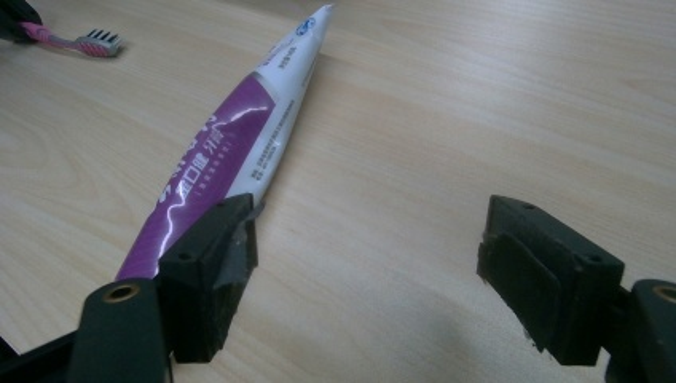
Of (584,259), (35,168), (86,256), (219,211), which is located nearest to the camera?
(584,259)

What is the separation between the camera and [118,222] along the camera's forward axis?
0.165m

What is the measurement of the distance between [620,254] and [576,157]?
4.9 cm

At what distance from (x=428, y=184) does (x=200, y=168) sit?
10.0cm

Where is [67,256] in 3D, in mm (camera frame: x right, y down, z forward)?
(-124, 30, 158)

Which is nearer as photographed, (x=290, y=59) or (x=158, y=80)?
(x=290, y=59)

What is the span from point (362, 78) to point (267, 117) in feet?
0.238

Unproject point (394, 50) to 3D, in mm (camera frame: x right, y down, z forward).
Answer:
(36, -88, 217)

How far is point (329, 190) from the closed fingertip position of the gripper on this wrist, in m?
0.054

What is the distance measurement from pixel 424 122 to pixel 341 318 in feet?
0.354

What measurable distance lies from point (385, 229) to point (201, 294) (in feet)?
0.320

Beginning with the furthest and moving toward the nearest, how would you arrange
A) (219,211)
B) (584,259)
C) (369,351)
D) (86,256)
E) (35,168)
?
(35,168) > (86,256) > (369,351) > (219,211) > (584,259)

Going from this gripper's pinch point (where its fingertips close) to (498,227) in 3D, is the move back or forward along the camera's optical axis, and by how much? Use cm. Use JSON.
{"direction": "back", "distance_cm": 2.4}

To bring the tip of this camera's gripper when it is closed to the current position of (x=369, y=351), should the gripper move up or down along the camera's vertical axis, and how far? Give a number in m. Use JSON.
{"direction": "down", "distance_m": 0.052}

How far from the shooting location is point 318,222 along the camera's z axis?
0.511ft

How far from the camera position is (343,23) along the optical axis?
23.8cm

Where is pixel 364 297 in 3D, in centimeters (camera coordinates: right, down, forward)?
(1.1, 4.2, 13.6)

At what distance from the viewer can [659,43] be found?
198mm

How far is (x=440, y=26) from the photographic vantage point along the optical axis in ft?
0.743

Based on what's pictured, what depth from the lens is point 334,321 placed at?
13.2 centimetres

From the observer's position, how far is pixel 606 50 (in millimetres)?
200

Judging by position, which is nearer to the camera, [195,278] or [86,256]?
[195,278]

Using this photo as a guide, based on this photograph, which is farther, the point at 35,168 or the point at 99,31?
the point at 99,31

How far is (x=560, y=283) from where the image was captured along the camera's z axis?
0.220 feet

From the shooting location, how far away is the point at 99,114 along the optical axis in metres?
0.210

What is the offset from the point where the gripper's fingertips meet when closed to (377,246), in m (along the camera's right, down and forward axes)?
(0.008, 0.017, 0.035)

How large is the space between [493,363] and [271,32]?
0.758ft
